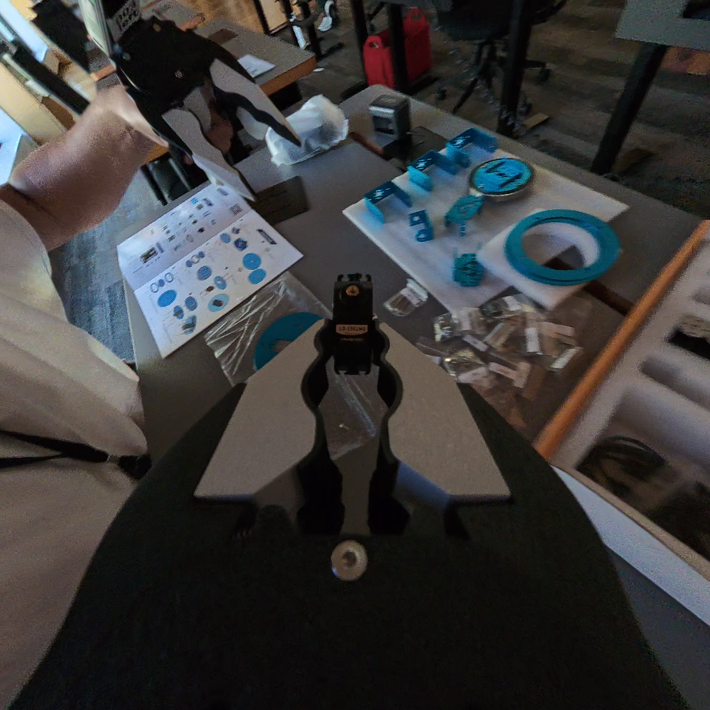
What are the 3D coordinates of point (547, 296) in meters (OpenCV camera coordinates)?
(0.227, -0.069, 0.352)

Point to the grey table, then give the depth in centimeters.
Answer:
[338, 234], 52.3 centimeters

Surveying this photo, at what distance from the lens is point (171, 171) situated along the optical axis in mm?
1391

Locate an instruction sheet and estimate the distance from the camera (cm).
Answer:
[207, 261], 57.5 cm

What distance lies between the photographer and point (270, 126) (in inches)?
12.33

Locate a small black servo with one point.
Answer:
(350, 307)

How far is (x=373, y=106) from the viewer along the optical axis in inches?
23.41

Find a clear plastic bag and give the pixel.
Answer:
(249, 326)

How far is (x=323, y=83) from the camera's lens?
2.721 m

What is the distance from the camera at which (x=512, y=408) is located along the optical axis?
314mm

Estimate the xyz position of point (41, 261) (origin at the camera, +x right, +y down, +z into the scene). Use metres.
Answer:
(-0.392, -0.117, 0.372)

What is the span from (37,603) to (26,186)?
0.463 m

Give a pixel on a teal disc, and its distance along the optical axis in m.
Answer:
(282, 334), 0.445 m

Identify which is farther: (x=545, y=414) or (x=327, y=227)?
(x=327, y=227)

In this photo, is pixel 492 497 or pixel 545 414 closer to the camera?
pixel 492 497

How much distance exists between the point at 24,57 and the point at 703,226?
1972mm

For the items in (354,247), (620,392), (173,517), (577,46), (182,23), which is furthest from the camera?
(577,46)

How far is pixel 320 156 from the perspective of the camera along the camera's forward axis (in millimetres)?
664

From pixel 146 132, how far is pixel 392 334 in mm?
399

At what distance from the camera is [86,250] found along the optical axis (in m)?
2.309

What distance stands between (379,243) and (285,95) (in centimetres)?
102.5

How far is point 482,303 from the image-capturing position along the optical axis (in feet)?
1.262
